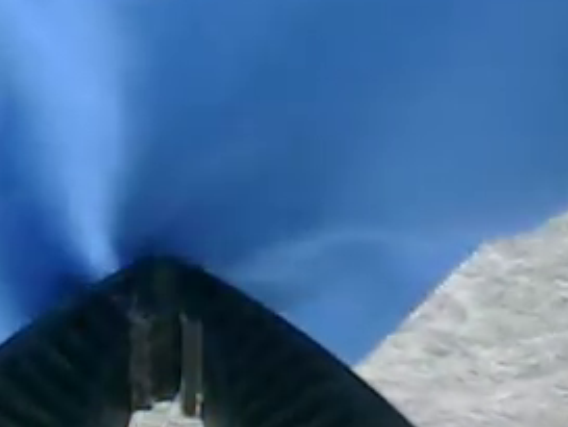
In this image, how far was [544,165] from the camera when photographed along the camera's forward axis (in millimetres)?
121

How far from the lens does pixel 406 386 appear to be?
19.4 centimetres

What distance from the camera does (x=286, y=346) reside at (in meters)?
0.113

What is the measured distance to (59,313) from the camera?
118mm

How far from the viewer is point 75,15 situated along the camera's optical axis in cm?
10.7

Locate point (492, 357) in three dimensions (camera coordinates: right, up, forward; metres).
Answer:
(0.040, -0.027, 0.184)

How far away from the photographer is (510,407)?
0.198 meters

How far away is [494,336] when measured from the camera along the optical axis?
0.586ft

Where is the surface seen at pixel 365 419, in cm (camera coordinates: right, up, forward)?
(0.9, -2.2, 10.2)

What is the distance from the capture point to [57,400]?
10.3cm

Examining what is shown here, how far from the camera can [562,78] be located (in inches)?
4.43

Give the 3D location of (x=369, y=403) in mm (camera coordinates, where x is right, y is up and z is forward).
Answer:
(9, -20, 104)
